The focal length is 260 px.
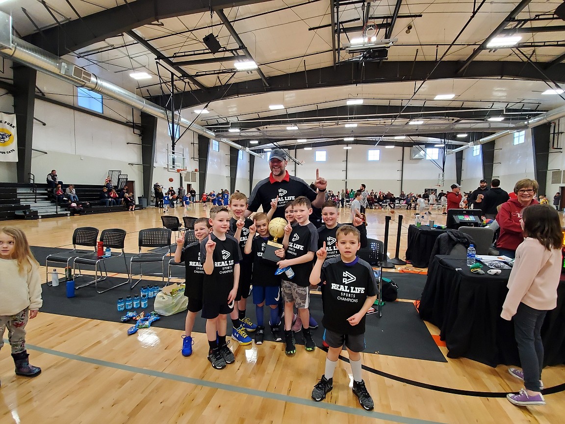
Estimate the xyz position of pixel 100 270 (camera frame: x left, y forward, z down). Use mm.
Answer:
(3355, 4762, 1079)

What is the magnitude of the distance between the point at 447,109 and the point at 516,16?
8.66 m

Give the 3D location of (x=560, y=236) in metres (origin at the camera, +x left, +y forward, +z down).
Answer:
(-2.03, 1.89, 0.18)

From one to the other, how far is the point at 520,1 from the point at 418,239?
713 cm

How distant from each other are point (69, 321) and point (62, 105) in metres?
13.4

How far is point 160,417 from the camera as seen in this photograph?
1864 mm

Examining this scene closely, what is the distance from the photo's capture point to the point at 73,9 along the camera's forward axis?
746 centimetres

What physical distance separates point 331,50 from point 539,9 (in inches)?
232

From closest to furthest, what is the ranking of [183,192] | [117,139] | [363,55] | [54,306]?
[54,306], [363,55], [117,139], [183,192]

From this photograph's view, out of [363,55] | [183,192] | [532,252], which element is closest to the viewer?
[532,252]

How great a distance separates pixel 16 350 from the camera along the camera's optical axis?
7.31ft

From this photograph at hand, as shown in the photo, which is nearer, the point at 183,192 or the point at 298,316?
the point at 298,316

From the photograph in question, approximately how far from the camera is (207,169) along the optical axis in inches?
898

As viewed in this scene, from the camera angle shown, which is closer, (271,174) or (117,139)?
(271,174)

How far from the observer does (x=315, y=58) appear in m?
10.4

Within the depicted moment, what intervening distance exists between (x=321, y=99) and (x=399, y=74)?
4.84m

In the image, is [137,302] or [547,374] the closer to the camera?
[547,374]

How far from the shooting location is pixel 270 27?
8.17 metres

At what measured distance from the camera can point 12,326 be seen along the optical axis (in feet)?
7.09

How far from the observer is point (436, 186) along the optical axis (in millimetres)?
25625

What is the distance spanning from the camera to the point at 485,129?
52.6 ft

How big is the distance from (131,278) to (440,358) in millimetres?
4638

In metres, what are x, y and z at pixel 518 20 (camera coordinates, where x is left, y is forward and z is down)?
(-6.34, 6.96, -5.14)
